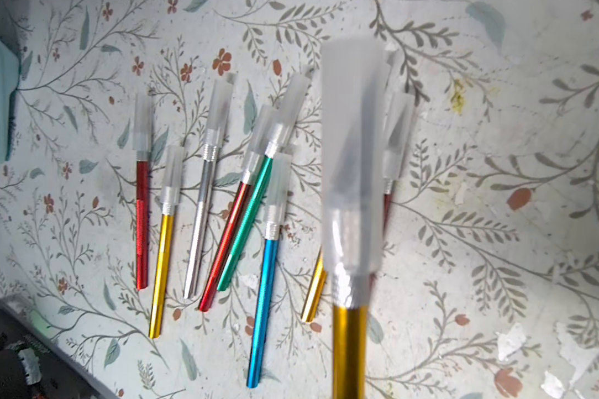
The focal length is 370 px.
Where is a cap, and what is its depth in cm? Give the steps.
Location: (283, 160)
Opposite edges: (270, 238), (281, 151)
Size in the image = √((281 − 270)² + (238 − 151)²) = 88 px
Real size ≈ 4.9 cm
Depth = focal length × real size ÷ size in the image = 370 × 4.9 ÷ 88 = 20.6 cm
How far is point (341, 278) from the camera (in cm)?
7.3
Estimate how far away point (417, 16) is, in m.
0.19
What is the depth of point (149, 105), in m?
0.28
